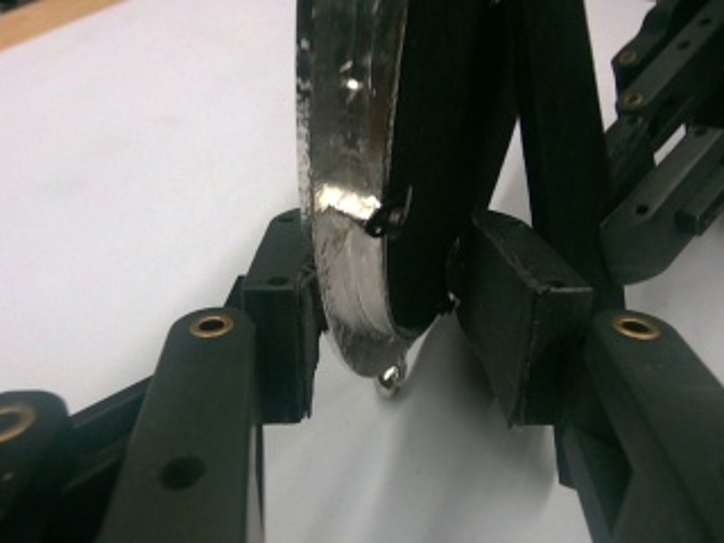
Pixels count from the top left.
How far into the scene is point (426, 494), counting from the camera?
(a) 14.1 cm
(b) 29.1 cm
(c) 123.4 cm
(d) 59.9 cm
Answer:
(a)
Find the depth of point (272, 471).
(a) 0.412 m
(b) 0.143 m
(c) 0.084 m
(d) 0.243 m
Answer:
(b)
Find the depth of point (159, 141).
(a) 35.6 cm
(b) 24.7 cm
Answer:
(b)
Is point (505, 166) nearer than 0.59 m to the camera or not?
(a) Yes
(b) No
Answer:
(a)
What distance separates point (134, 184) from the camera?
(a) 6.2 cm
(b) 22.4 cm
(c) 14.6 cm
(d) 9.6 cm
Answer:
(b)
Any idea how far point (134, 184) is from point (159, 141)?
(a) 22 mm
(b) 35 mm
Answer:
(b)
